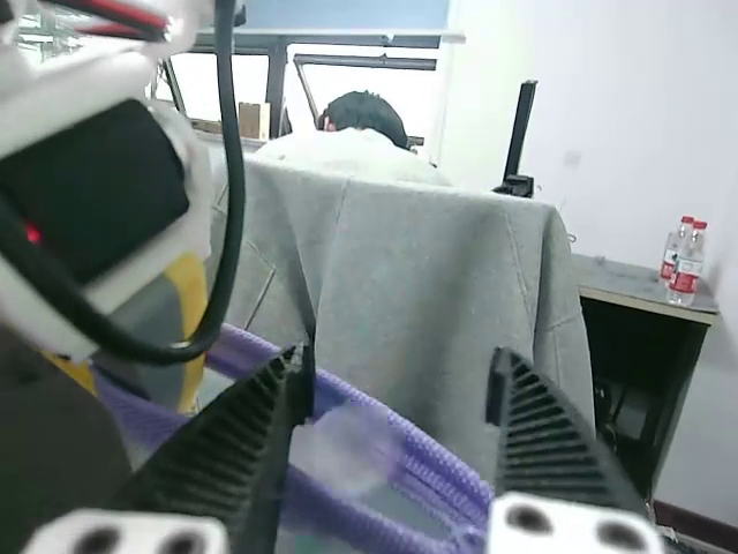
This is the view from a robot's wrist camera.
### I want to know how far pixel column 128, row 191 is from the camera. Measure in cm.
approximately 10.9 cm

### Please report the distance between the lens and pixel column 616, row 144. Measure in cm.
approximately 168.4 cm

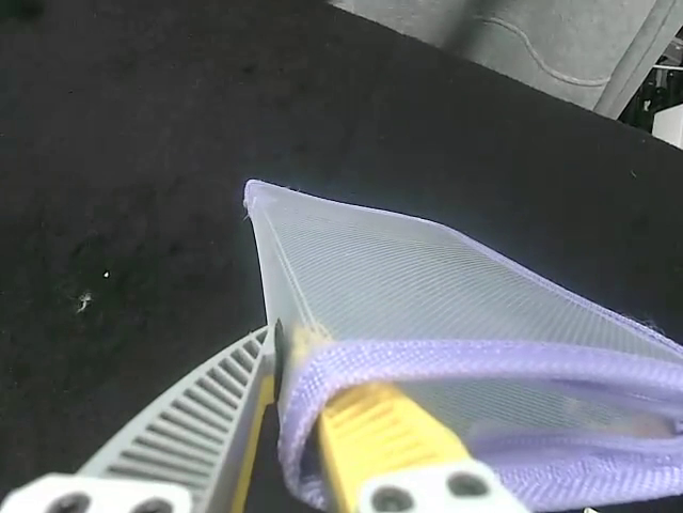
### I want to know how far pixel column 40, row 434 is from the camera. Measure in cm.
approximately 25.5 cm

### Please report the distance between the lens and pixel column 169, row 221. Measure in cm.
approximately 32.8 cm

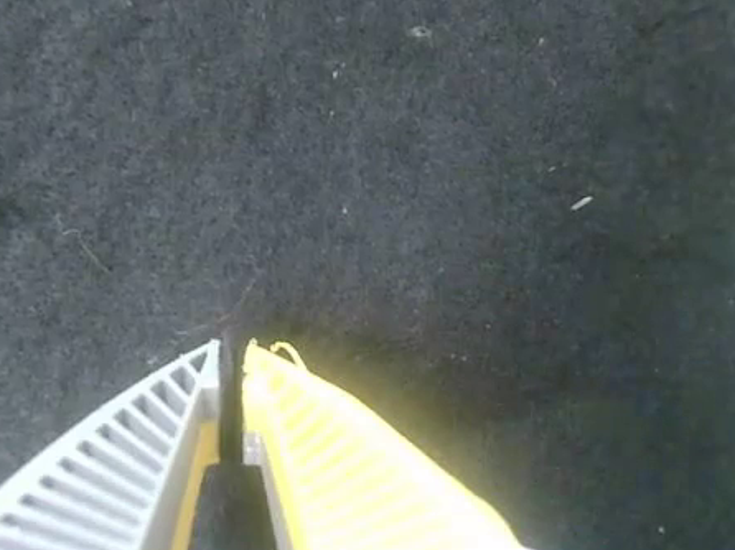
### I want to know how far pixel column 651, row 285 is from the camera. Measure in cm.
approximately 9.5 cm

### Please report the distance between the lens and pixel column 223, row 488. Measure in cm.
approximately 9.4 cm

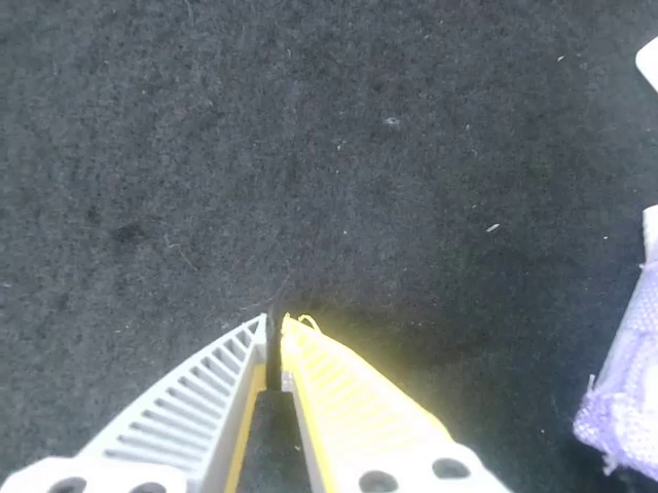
### I want to know how far pixel column 24, row 125 is from the camera. Measure in cm.
approximately 8.9 cm

### Please report the distance between the lens and pixel column 32, row 253. Measure in cm.
approximately 8.8 cm

